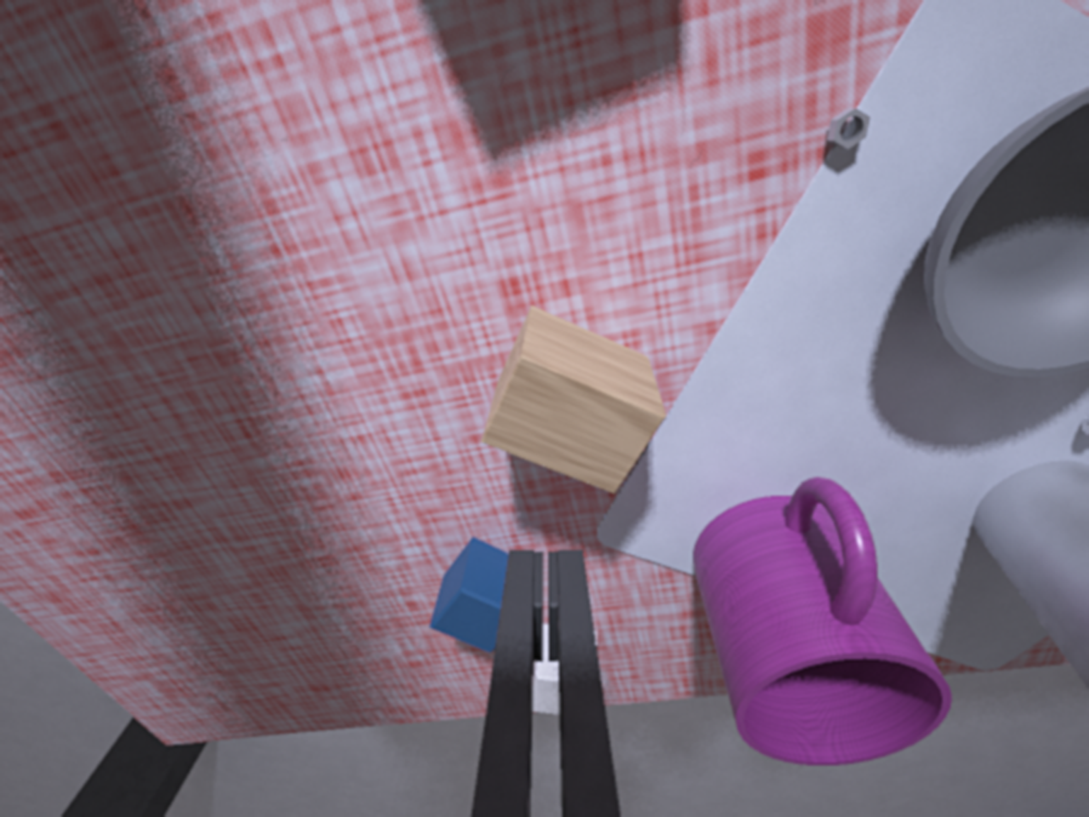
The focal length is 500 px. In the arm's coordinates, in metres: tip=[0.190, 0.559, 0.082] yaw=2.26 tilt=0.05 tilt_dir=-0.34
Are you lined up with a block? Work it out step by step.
Block: at (574, 402)
Going straight down, the gripper lands at: (555, 421)
Gap right in the image ~ 0.006 m
Gap up in the image ~ 0.008 m
Image right, in the arm's axes = (cos(yaw), sin(yaw)) = (cos(2.26), sin(2.26)) = (-0.636, 0.772)
Image up, in the arm's axes = (-sin(yaw), cos(yaw)) = (-0.772, -0.636)
Move = gap right * image right + gap up * image up = 0.006 * (-0.636, 0.772) + 0.008 * (-0.772, -0.636) = (-0.010, 0.000) m
New position = tip + move = (0.190, 0.559) + (-0.010, 0.000) = (0.180, 0.559) m
Length of the move = sqrt((-0.010)**2 + 0.000**2) = 0.010 m
Lined up (within 0.02 m)? 0.010 < 0.02, so yes
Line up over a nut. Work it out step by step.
Nut: at (858, 131)
Going straight down, the gripper lands at: (555, 421)
Gap right in the image ~ 0.093 m
Gap up in the image ~ 0.083 m
Image right, in the arm's axes = (cos(yaw), sin(yaw)) = (cos(2.26), sin(2.26)) = (-0.636, 0.772)
Image up, in the arm's axes = (-sin(yaw), cos(yaw)) = (-0.772, -0.636)
Move = gap right * image right + gap up * image up = 0.093 * (-0.636, 0.772) + 0.083 * (-0.772, -0.636) = (-0.123, 0.019) m
New position = tip + move = (0.190, 0.559) + (-0.123, 0.019) = (0.067, 0.578) m
Length of the move = sqrt((-0.123)**2 + 0.019**2) = 0.124 m
Lined up already (within 0.02 m)? 0.124 >= 0.02, so no
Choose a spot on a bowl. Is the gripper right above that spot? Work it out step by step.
Bowl: at (1020, 251)
Going straight down, the gripper lands at: (555, 421)
Gap right in the image ~ 0.156 m
Gap up in the image ~ 0.048 m
Image right, in the arm's axes = (cos(yaw), sin(yaw)) = (cos(2.26), sin(2.26)) = (-0.636, 0.772)
Image up, in the arm's axes = (-sin(yaw), cos(yaw)) = (-0.772, -0.636)
Move = gap right * image right + gap up * image up = 0.156 * (-0.636, 0.772) + 0.048 * (-0.772, -0.636) = (-0.136, 0.090) m
New position = tip + move = (0.190, 0.559) + (-0.136, 0.090) = (0.054, 0.649) m
Length of the move = sqrt((-0.136)**2 + 0.090**2) = 0.163 m
Lined up (within 0.02 m)? 0.163 >= 0.02, so no
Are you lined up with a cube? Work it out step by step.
Cube: at (472, 596)
Going straight down, the gripper lands at: (555, 421)
Gap right in the image ~ -0.037 m
Gap up in the image ~ -0.103 m
Image right, in the arm's axes = (cos(yaw), sin(yaw)) = (cos(2.26), sin(2.26)) = (-0.636, 0.772)
Image up, in the arm's axes = (-sin(yaw), cos(yaw)) = (-0.772, -0.636)
Move = gap right * image right + gap up * image up = -0.037 * (-0.636, 0.772) + (-0.103) * (-0.772, -0.636) = (0.103, 0.037) m
New position = tip + move = (0.190, 0.559) + (0.103, 0.037) = (0.293, 0.596) m
Length of the move = sqrt(0.103**2 + 0.037**2) = 0.109 m
Lined up (within 0.02 m)? 0.109 >= 0.02, so no
